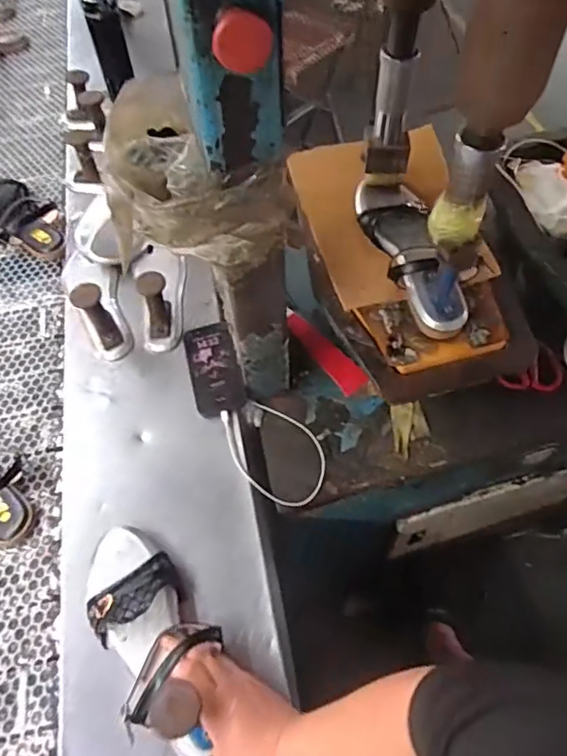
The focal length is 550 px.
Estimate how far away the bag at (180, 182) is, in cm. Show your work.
Opposite edges: (177, 75), (177, 254)
Physical size ~ 18.0 cm
Apparent size = 254 - 75 = 179 px
Depth = focal length * physical size / apparent size = 550 * 18.0 / 179 = 55.3 cm
